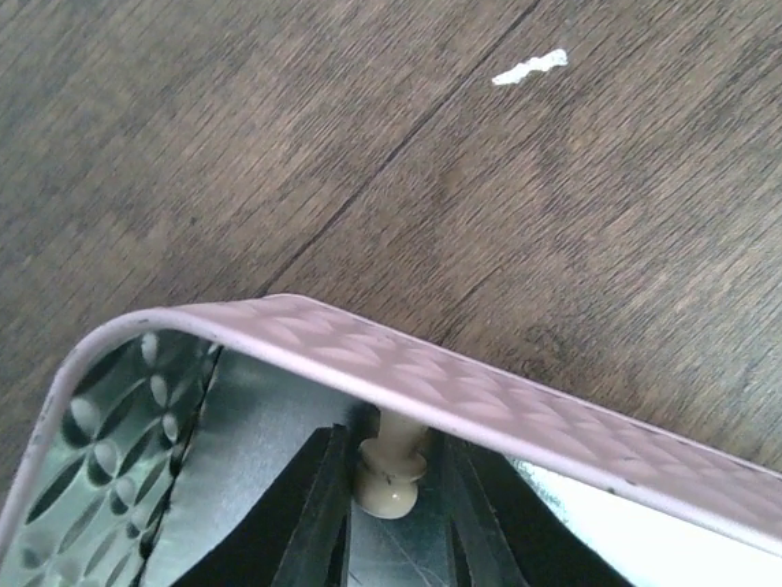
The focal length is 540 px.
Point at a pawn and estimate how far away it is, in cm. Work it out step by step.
Pixel: (391, 467)
Endpoints: (362, 457), (422, 476)
Span in the image = √((422 − 362)² + (476 − 457)²) = 63 px
True span ≈ 1.1 cm
Depth = focal length × true span / span in the image = 540 × 1.1 / 63 = 9.4 cm
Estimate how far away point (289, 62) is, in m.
0.110
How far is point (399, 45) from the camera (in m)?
0.108
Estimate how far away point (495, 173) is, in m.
0.104
